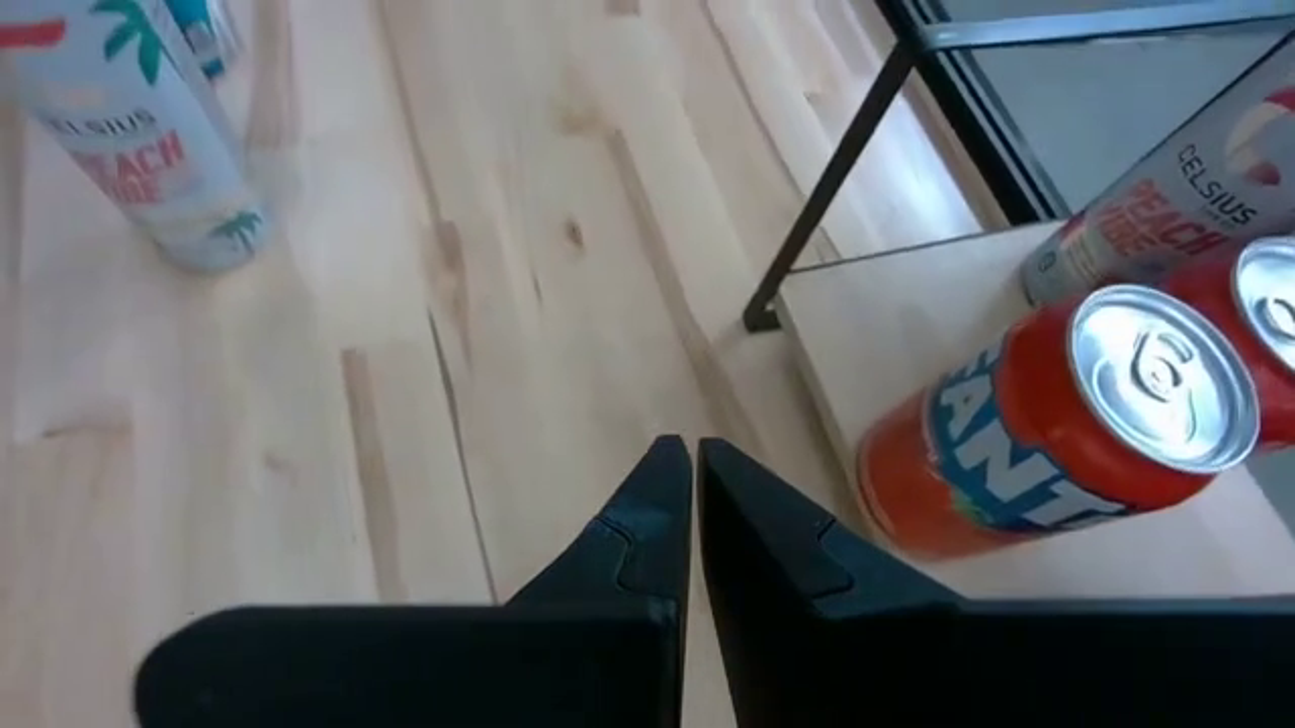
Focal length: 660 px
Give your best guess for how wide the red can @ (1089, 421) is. 6.1 cm
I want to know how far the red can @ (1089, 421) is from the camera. 16.7 cm
